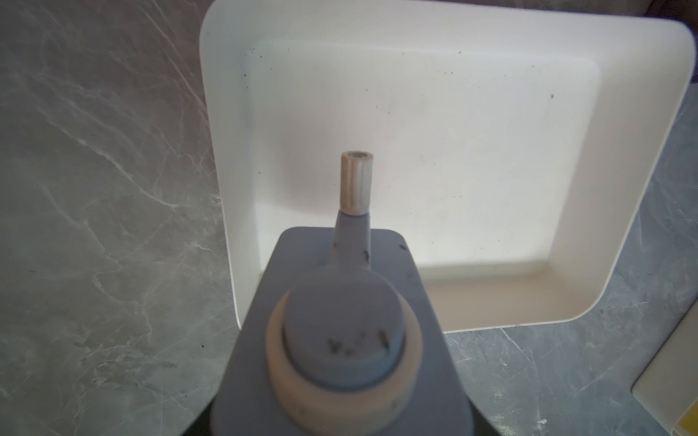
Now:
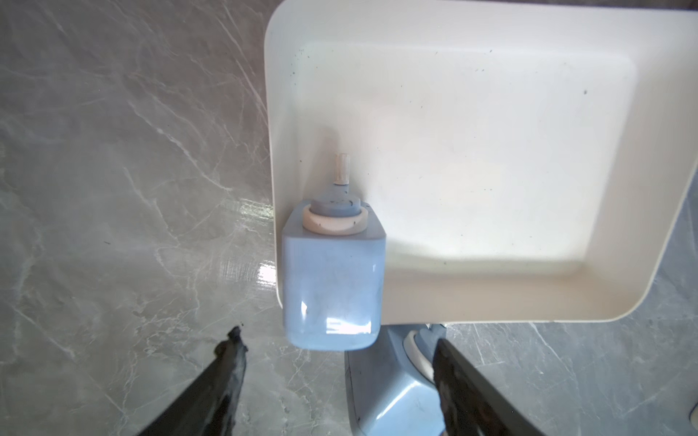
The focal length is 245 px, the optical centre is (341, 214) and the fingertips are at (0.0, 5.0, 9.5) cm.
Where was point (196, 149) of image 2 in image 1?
[129, 162]
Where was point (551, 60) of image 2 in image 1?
[520, 63]
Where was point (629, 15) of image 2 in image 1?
[594, 22]
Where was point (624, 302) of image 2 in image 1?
[583, 301]
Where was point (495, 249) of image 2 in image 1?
[465, 254]
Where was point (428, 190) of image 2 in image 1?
[398, 199]
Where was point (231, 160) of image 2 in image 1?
[174, 174]
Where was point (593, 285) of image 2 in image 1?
[555, 285]
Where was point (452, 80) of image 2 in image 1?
[420, 83]
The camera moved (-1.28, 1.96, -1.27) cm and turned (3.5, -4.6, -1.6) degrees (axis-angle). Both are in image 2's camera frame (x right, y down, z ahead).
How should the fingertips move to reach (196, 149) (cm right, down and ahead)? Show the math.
Match in image 1: (129, 162)
Lens distortion: small
Corrected for the turn = (129, 162) rotated by (-3.5, 4.6, 1.6) degrees = (164, 175)
Parallax in x = 164 − 196 = -32 px
Pixels from centre = 164 − 341 = -177 px
Depth = (focal length × move right − pixels from centre × move ahead) / parallax = (245 × (-1.28) − (-177) × (-1.27)) / (-32) = (-313.6 − 224.79) / (-32) = -538.39 / (-32) = 16.8 cm
Right of the camera ≈ -10.0 cm
Down from the camera ≈ -4.2 cm
From the fingertips = (right, down, depth) − fingertips = (-10.0, -4.2, 16.8) − (0.0, 5.0, 9.5) = (-10.0, -9.2, 7.3) cm
Between the fingers? no
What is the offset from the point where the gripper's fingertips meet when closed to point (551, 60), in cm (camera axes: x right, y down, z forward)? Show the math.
Match in image 1: (520, 63)
Lens distortion: small
Corrected for the turn = (520, 63) rotated by (-3.5, 4.6, 1.6) degrees = (549, 79)
Parallax in y = 79 − 60 = 19 px
Pixels from centre = 79 − 214 = -135 px
Depth = (focal length × move down − pixels from centre × move ahead) / parallax = (245 × 1.96 − (-135) × (-1.27)) / 19 = (480.2 − 171.45) / 19 = 308.75 / 19 = 16.2 cm
Right of the camera ≈ 13.9 cm
Down from the camera ≈ -9.6 cm
From the fingertips = (right, down, depth) − fingertips = (13.9, -9.6, 16.2) − (0.0, 5.0, 9.5) = (13.9, -14.6, 6.7) cm
Between the fingers? no
